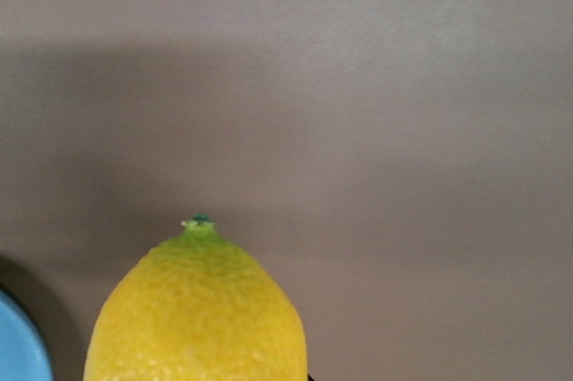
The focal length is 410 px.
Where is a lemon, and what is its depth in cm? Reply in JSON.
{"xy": [195, 371], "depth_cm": 8.6}
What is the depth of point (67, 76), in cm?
24.7
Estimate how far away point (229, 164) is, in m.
0.267
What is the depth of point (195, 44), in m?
0.240
